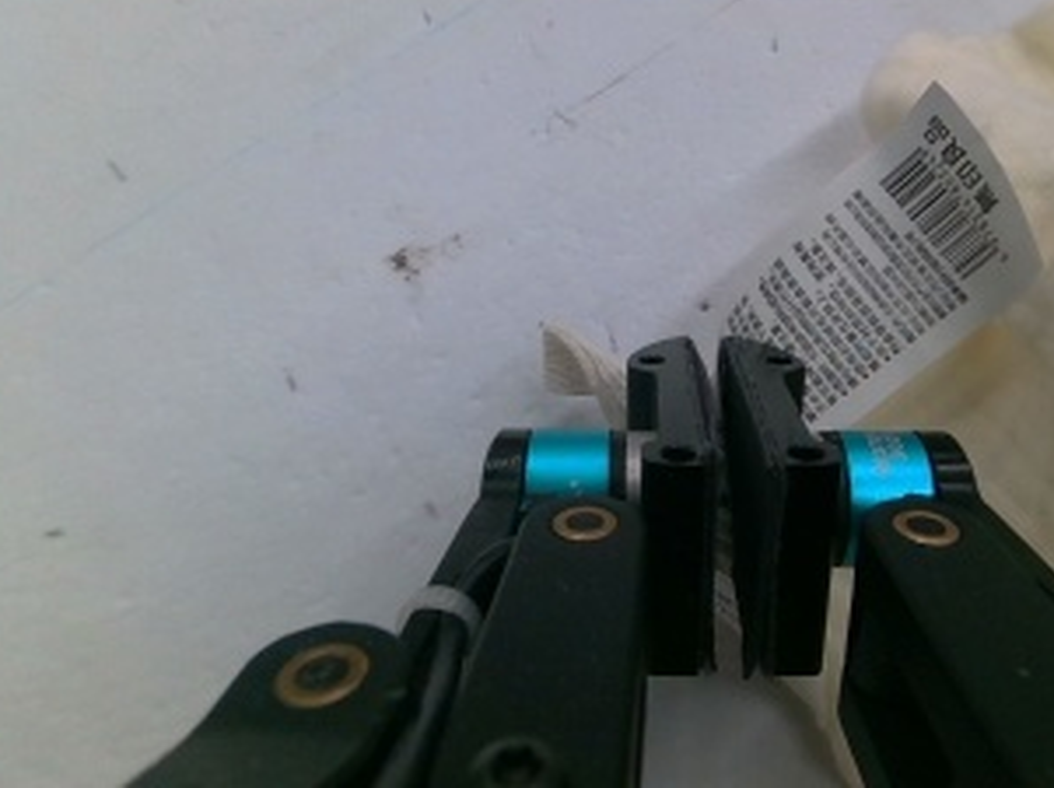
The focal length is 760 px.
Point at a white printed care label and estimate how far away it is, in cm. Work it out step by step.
Position in the image: (905, 260)
Opposite edges: (820, 198), (959, 342)
Span in the image = √((959 - 820)² + (342 - 198)²) = 200 px
Actual span ≈ 3.0 cm
Depth = focal length × actual span / span in the image = 760 × 3.0 / 200 = 11.4 cm
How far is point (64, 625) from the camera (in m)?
0.107
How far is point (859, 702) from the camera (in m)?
0.075
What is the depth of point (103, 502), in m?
0.114
